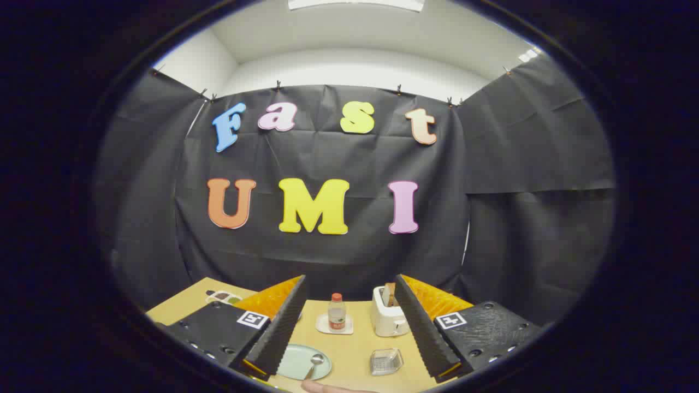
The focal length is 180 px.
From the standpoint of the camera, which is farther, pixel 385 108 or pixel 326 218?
pixel 385 108

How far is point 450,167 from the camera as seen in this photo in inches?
33.90

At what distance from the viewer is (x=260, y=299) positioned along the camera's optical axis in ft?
0.280

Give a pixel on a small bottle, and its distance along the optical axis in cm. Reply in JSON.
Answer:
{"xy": [337, 312], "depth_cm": 43.4}

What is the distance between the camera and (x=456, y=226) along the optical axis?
830mm

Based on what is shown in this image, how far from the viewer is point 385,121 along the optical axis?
2.933 feet

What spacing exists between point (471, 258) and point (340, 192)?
2.688ft

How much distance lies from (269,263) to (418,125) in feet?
3.937

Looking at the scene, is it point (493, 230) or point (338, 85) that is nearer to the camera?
point (493, 230)

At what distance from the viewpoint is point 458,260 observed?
0.816m

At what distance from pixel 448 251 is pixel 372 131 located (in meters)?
0.862

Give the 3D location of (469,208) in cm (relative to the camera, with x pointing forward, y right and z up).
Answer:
(83.6, 64.4, -5.2)

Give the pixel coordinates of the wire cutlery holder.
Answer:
(386,361)

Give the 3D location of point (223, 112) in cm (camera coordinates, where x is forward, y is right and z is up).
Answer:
(77.1, -87.9, 67.8)

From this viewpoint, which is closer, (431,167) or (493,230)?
(493,230)

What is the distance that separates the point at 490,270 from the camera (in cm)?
59.5

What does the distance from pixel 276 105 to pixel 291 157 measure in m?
0.435

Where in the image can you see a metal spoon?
(315, 363)

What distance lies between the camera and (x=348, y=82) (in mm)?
895

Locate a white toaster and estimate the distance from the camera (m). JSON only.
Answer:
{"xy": [386, 316], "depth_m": 0.406}

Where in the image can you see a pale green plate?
(292, 361)

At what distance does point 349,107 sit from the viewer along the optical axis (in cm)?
87.7
